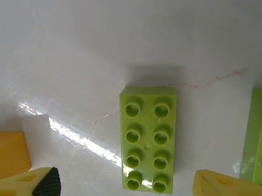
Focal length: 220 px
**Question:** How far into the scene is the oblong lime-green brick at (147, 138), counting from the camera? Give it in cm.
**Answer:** about 13.4 centimetres

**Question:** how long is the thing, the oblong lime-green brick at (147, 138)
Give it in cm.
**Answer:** about 6.8 centimetres

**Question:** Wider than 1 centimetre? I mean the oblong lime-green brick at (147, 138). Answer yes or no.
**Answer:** yes

